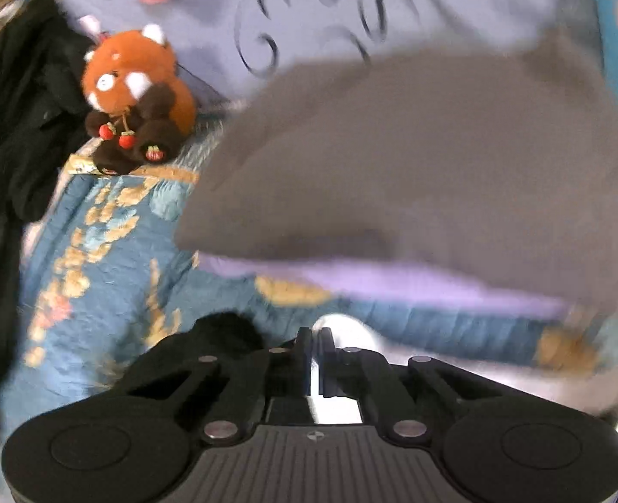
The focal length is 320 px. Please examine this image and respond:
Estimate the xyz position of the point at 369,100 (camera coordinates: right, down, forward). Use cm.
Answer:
(3.6, -9.1, 17.6)

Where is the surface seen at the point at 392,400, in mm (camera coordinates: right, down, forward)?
(19, 34, 66)

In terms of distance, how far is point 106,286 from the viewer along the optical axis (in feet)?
1.057

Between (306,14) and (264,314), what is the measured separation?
1.242 feet

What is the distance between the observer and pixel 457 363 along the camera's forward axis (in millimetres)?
153

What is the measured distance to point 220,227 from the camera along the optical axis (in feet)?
0.631

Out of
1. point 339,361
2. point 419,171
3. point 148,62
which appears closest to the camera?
point 339,361

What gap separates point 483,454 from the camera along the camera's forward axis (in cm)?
4.3

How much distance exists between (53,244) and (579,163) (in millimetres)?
630

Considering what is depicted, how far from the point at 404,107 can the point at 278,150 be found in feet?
0.245

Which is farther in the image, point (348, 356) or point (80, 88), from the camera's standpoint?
point (80, 88)

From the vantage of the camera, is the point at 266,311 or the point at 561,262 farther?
the point at 266,311

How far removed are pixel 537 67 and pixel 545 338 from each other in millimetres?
176

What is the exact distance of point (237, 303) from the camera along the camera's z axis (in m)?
0.236

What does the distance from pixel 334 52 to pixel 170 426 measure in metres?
0.434

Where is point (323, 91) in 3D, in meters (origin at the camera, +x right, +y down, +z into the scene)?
(0.010, -0.123, 0.226)

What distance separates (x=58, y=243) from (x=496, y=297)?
1.895 ft

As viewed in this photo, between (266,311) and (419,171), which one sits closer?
(419,171)

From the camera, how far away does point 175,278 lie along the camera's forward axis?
0.343m

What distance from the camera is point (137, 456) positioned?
0.043 m

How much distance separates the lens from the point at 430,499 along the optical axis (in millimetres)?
36

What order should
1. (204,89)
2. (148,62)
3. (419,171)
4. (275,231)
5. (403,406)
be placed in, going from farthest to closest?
(204,89)
(148,62)
(275,231)
(419,171)
(403,406)

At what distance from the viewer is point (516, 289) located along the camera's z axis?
118 mm
